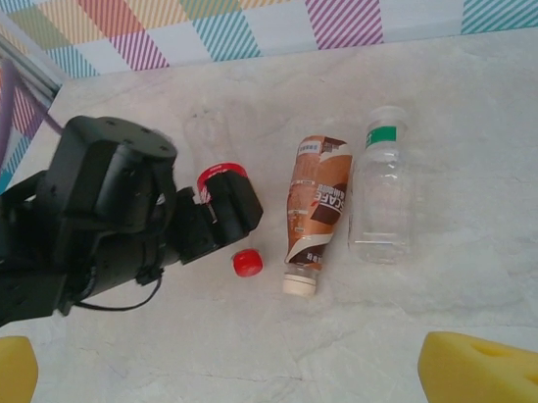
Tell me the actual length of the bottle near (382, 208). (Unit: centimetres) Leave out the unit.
16.4

